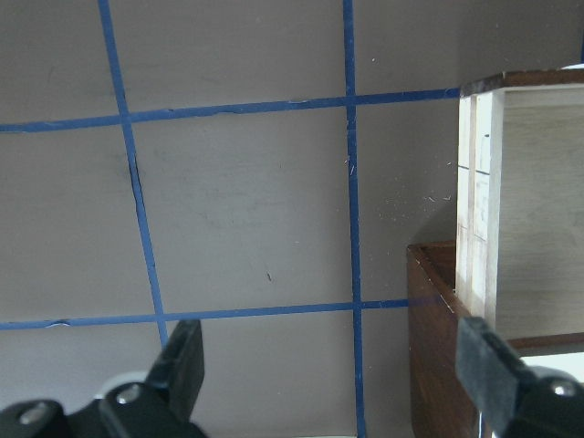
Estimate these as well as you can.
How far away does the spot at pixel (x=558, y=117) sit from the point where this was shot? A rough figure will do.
33 centimeters.
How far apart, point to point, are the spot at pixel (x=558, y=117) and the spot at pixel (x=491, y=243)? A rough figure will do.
12 centimeters.
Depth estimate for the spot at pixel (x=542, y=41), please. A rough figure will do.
42 centimeters.
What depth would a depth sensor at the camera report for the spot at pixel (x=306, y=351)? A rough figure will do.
53 centimeters.
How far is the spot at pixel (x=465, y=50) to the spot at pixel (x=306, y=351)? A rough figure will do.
38 centimeters.
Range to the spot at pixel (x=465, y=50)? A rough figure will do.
43 centimeters.
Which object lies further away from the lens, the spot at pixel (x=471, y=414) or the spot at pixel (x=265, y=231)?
The spot at pixel (x=265, y=231).
